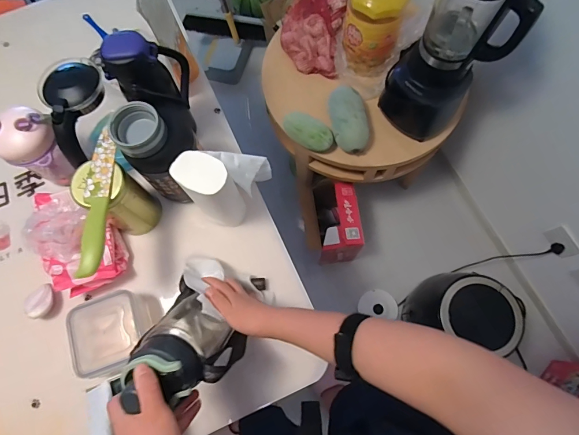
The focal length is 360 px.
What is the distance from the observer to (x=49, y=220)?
0.600 metres

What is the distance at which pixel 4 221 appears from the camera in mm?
682

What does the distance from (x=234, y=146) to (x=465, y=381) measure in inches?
21.76

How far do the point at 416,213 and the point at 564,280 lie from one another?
20.66 inches

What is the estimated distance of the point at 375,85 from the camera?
3.365 feet

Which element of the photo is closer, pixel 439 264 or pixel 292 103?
pixel 292 103

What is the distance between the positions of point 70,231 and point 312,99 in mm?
665

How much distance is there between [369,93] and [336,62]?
0.134 metres

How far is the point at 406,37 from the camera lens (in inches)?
38.61

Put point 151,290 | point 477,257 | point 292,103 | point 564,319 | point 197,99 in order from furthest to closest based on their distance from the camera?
point 477,257
point 564,319
point 292,103
point 197,99
point 151,290

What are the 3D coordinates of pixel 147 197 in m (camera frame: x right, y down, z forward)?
(-0.247, -0.035, 0.631)

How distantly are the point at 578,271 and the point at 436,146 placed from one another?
1.889 feet

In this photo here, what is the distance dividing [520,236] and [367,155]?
2.144 ft

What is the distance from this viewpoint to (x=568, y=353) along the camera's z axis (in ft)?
4.191

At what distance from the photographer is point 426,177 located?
4.668 ft

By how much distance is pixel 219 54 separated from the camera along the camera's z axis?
59.21 inches

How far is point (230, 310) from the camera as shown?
19.51 inches

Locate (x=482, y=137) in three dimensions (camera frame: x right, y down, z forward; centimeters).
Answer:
(65.3, -26.8, 122.5)

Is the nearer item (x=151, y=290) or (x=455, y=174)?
(x=151, y=290)

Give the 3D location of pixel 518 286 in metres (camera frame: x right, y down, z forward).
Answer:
(0.863, 0.261, 1.368)

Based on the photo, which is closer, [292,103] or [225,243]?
[225,243]

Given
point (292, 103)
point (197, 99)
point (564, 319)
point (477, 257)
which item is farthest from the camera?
point (477, 257)

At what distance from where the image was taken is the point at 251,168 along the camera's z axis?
0.625m
